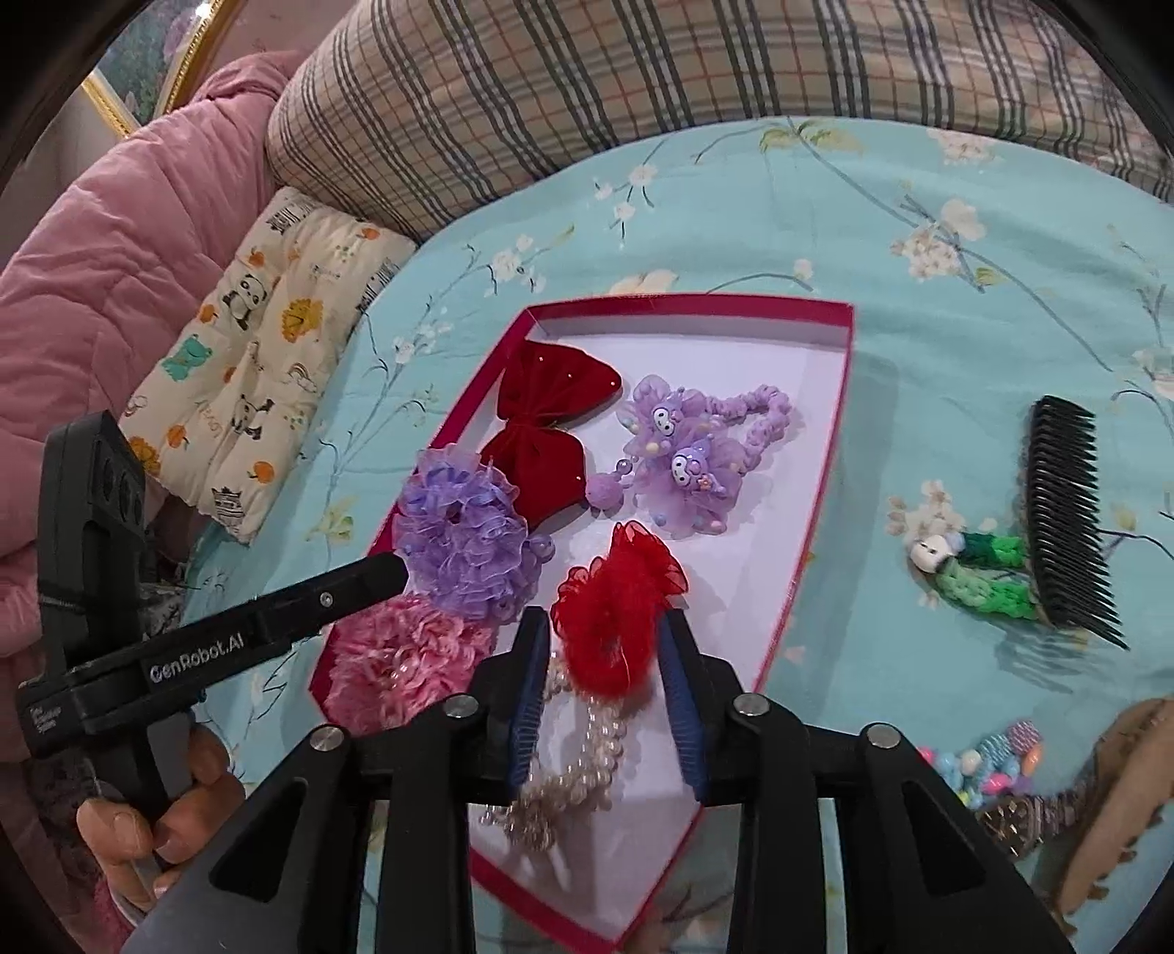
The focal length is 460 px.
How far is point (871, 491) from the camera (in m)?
0.164
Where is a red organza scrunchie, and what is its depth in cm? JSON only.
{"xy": [617, 610], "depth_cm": 15.5}
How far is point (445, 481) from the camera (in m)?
0.206
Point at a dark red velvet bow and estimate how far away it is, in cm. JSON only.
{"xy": [551, 412], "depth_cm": 24.5}
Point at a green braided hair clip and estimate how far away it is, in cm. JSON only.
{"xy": [984, 573], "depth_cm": 12.8}
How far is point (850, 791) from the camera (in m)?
0.061
